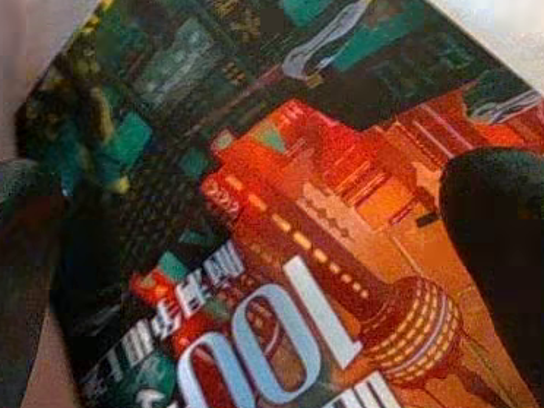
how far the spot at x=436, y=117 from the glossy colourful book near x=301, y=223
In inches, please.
Roughly 1.5 inches
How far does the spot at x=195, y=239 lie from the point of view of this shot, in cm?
Roughly 16.1 centimeters
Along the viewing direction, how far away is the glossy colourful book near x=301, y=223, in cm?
Roughly 14.4 centimeters
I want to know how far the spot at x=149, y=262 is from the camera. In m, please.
Roughly 0.168 meters
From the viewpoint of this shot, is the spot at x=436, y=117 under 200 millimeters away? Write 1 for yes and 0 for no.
1
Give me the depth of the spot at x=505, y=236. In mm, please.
Roughly 91 millimeters
